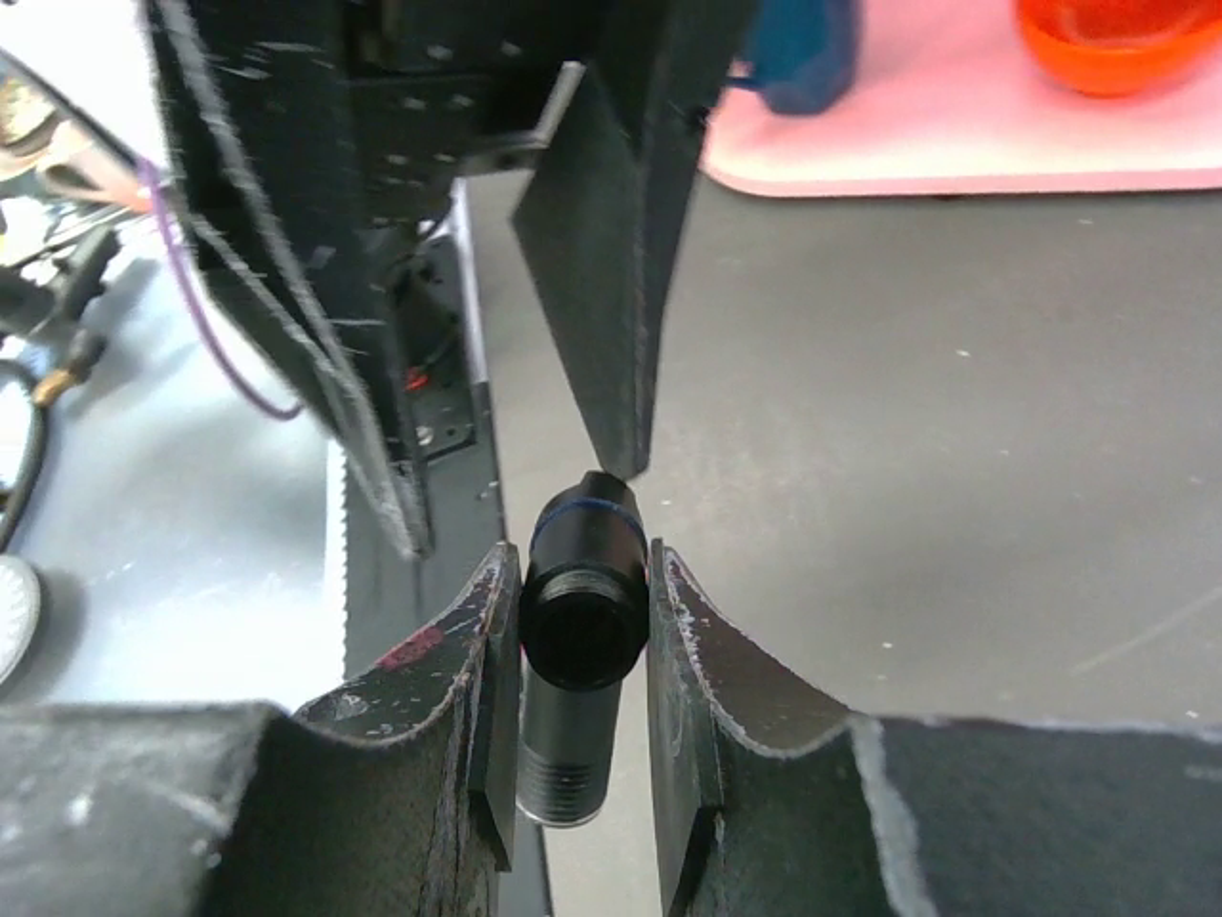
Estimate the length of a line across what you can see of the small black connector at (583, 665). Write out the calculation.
True size ≈ 7.0 cm
Edge pixels: (582, 824), (585, 475)
Size in pixels = sqrt((585 - 582)^2 + (824 - 475)^2) = 349 px
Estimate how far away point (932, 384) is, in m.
0.412
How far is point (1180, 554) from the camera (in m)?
0.336
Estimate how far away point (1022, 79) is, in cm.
44.1
